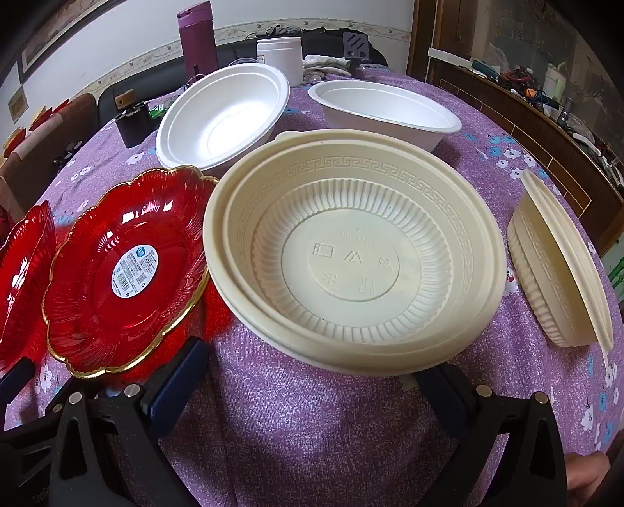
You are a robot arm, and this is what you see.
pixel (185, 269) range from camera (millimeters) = 134
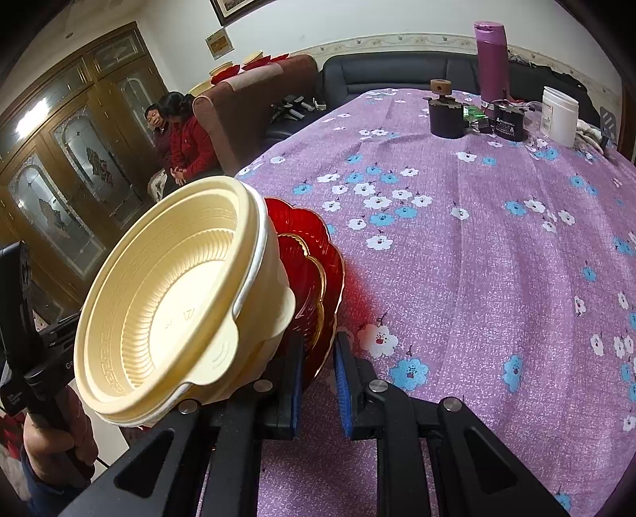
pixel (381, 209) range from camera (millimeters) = 225
